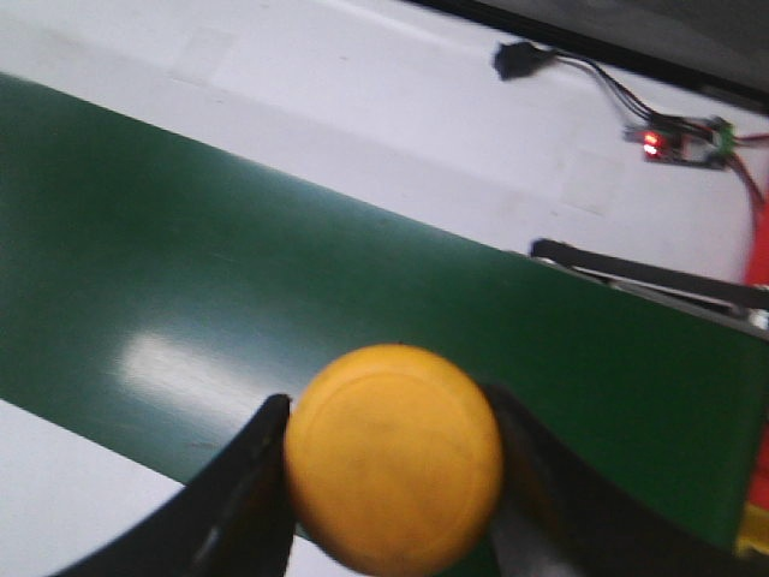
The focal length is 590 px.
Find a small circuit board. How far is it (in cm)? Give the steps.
Pixel: (701, 143)
Endpoints: (679, 117), (679, 165)
Apparent span = 165 - 117 = 48 px
Real span ≈ 3.0 cm
Depth = focal length × real span / apparent span = 590 × 3.0 / 48 = 36.9 cm
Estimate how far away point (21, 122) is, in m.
0.31
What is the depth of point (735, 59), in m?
0.35
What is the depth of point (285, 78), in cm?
39.9
